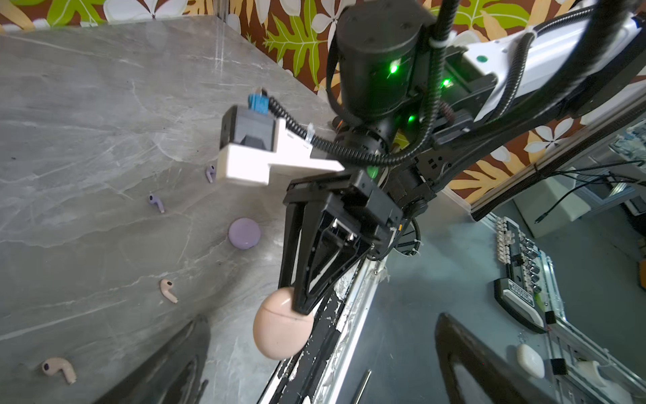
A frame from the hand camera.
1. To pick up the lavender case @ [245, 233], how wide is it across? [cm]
I'd say 4.9 cm.
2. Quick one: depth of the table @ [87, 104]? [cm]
39.6 cm from the camera.
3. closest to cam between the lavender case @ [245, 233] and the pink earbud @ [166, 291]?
The closer one is the pink earbud.
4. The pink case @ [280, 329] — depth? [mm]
Somewhere near 169 mm.
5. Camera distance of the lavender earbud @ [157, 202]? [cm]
Estimated at 35.1 cm.
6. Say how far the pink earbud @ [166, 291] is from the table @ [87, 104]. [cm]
Around 35.2 cm.
